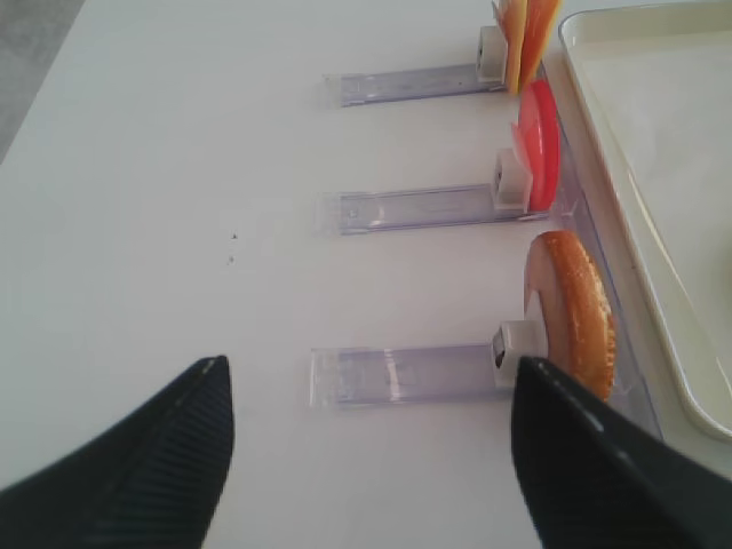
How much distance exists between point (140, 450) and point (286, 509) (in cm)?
23.8

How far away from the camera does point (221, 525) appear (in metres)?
0.292

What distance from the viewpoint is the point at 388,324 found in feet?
1.146

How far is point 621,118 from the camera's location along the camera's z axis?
1.415 ft

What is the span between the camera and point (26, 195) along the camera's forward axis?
45.0 centimetres

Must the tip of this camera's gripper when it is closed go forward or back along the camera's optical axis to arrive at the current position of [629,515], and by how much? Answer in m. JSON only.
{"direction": "back", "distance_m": 0.049}

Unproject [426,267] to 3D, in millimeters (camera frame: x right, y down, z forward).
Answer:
(39, 11, 371)

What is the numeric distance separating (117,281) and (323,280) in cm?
14.4

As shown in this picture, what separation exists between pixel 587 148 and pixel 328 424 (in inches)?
10.65

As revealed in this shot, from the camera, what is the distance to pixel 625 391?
0.311 m

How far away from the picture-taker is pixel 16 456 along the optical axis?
32.3cm

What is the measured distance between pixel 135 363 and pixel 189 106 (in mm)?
244

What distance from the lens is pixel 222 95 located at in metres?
0.500

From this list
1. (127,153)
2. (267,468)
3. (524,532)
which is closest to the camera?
(524,532)

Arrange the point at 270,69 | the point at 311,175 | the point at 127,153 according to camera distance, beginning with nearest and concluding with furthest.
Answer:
the point at 311,175
the point at 127,153
the point at 270,69

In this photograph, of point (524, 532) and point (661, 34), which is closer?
point (524, 532)

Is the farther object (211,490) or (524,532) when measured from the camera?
(524,532)

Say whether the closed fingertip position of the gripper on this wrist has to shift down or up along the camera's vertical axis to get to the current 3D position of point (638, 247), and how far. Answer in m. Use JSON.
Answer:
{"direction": "up", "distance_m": 0.029}

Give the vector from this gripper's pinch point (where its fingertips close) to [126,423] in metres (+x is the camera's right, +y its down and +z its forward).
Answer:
(-0.039, -0.001, -0.033)

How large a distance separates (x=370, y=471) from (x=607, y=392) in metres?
0.130

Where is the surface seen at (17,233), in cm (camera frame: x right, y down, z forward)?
(-26.4, -1.2, 42.7)

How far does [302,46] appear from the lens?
1.744 ft

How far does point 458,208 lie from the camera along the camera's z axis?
0.397 metres

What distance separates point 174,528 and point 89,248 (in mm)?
365

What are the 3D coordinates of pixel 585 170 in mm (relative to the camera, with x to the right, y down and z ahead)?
(155, -56, 402)

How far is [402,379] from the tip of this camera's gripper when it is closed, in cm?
21.2

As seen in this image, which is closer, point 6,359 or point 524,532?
point 524,532
